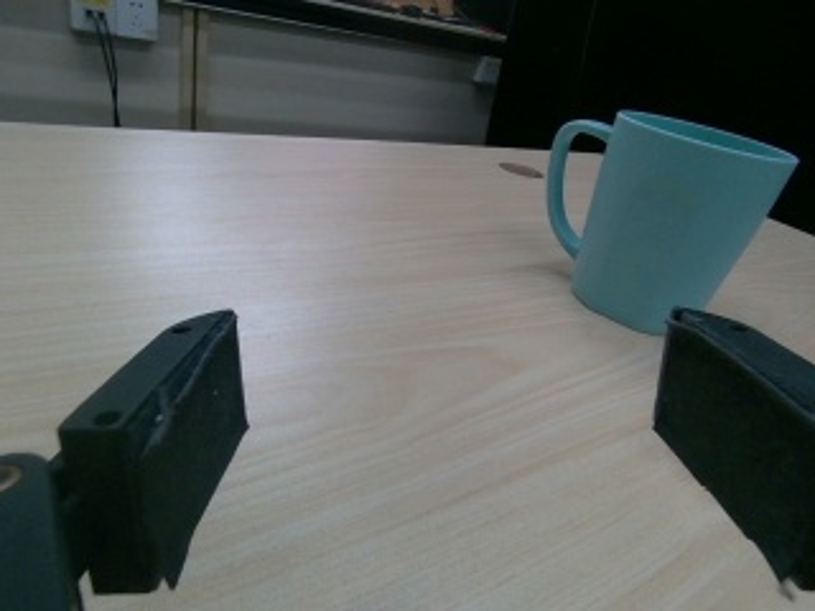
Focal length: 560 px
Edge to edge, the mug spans 4 inches.
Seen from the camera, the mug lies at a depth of 11 inches.
